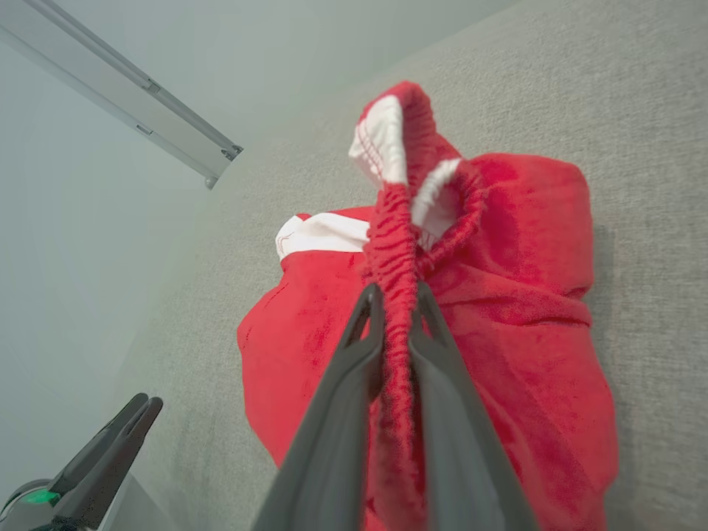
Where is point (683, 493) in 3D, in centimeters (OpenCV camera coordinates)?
(9.9, 6.9, 9.7)

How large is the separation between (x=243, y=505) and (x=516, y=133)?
27.7cm

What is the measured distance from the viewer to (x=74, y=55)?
33.43 inches

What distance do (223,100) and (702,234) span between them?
1.00m

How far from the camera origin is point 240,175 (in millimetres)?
504

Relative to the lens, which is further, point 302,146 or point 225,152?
point 225,152

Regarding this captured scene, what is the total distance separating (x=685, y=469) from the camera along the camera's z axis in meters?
0.10

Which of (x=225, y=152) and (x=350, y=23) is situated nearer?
(x=350, y=23)

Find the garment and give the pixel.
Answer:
[516,354]

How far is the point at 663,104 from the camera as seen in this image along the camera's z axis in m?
0.15

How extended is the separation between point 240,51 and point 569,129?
775mm

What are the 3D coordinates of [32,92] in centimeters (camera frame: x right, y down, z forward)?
(-66.7, -36.0, 76.4)

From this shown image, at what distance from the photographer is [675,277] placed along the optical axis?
11.9 centimetres

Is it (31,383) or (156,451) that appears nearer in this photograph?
(156,451)

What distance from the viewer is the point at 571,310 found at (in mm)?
111

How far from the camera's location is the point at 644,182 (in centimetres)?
13.9

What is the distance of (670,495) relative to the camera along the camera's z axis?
0.323 feet

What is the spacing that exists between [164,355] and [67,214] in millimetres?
575
